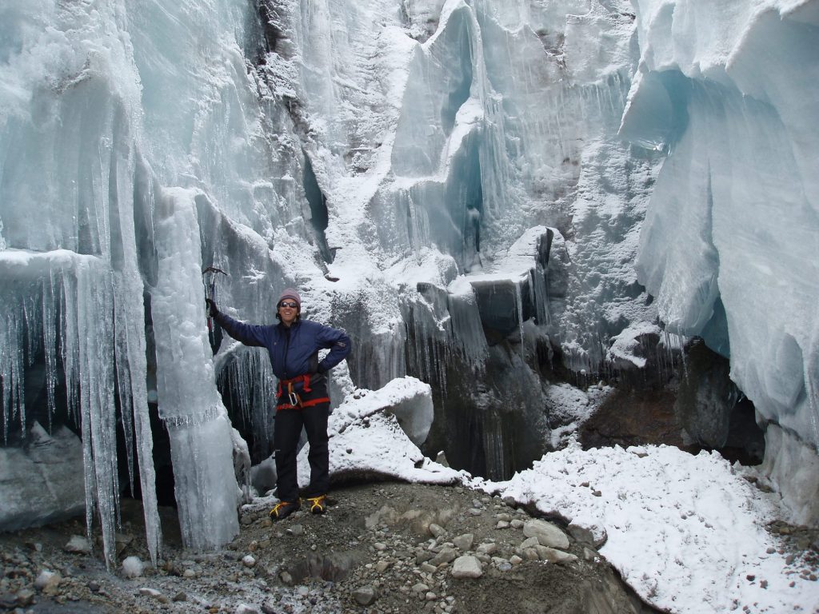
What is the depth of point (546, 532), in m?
4.945
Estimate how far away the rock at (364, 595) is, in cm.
400.8
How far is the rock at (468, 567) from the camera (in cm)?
432.8
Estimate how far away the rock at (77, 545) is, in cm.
406.6
